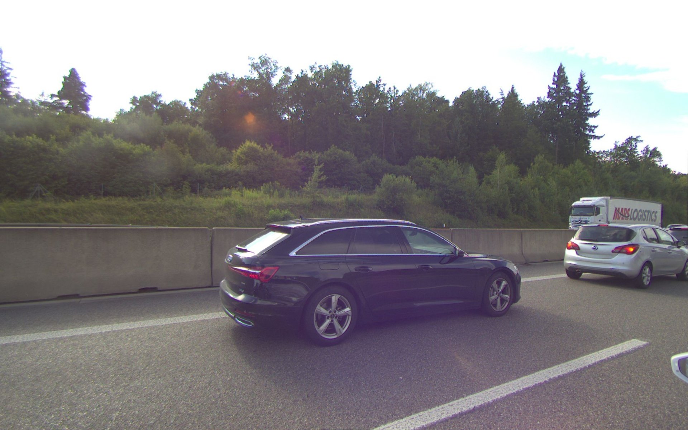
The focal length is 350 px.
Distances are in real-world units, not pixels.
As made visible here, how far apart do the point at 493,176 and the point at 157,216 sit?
132 ft

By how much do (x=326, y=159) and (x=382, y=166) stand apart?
8861 millimetres

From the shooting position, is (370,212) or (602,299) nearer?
(602,299)

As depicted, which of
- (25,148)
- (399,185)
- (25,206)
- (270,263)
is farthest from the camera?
(399,185)

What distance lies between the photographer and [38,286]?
5887 mm

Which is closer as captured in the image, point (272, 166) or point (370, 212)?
point (370, 212)

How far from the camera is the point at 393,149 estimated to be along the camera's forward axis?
248ft

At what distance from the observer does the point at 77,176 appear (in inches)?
1163

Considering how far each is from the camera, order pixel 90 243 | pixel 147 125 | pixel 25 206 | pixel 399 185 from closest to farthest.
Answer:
pixel 90 243 → pixel 25 206 → pixel 399 185 → pixel 147 125

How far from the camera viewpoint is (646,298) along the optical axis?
6.68 metres

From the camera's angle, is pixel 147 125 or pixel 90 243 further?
pixel 147 125

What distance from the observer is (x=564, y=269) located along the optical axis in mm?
9313

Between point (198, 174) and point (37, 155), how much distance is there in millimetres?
12720

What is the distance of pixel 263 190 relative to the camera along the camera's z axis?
120 feet

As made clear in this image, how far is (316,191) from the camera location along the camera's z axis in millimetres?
40303

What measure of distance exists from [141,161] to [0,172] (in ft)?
31.3

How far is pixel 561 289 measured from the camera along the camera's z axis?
7488mm

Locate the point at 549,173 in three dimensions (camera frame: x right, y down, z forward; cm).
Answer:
(3745, -786, 6524)

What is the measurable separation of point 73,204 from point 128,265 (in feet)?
74.2

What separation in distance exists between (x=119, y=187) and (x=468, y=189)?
126 ft

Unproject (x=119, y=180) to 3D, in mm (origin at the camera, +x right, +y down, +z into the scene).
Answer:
(-20166, -3214, 31318)

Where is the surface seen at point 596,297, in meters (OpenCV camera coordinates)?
(5.45, 1.67, 7.69)

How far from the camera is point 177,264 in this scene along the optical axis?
7036 mm
